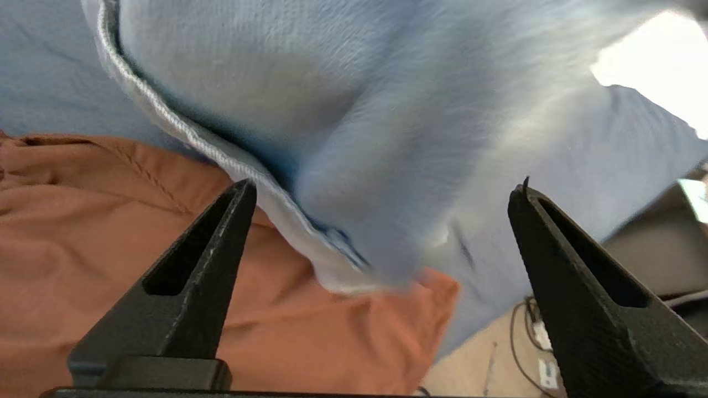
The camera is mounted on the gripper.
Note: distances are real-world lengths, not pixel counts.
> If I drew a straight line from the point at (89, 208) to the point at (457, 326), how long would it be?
39.0 cm
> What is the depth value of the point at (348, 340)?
35.8 cm
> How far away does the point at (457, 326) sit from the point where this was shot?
43.2 cm
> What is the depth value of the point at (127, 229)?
29.2 cm
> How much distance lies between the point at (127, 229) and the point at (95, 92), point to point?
13.7 cm
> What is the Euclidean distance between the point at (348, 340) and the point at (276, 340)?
7.4 cm
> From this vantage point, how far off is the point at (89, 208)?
28.4 cm
